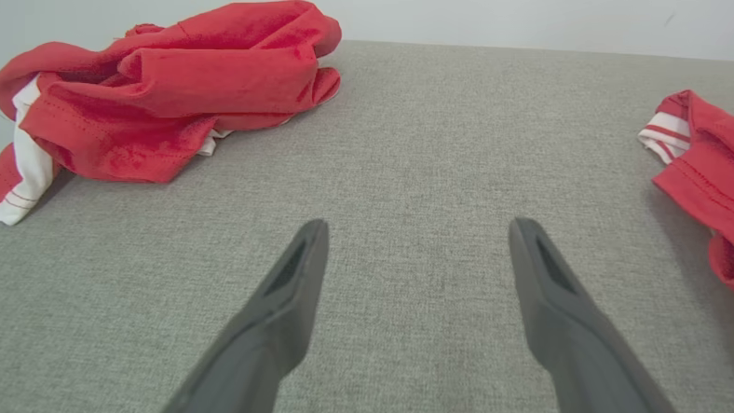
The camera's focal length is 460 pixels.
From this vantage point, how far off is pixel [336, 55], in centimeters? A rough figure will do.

The depth is 41 centimeters.

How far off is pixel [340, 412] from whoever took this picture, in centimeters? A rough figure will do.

It's about 17 centimeters away.

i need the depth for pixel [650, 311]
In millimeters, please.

Estimated at 180 millimeters.

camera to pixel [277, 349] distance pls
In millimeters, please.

It's 82 millimeters away.

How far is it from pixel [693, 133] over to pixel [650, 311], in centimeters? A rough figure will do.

That's roughly 12 centimeters.

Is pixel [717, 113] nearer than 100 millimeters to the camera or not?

No.

